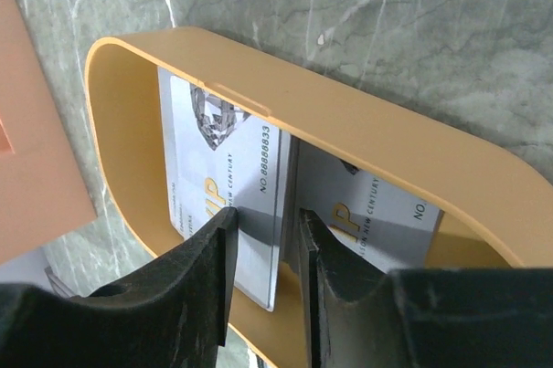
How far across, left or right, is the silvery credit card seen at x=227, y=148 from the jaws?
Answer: 1.4 cm left
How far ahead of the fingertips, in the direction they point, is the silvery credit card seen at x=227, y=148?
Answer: 1.3 cm
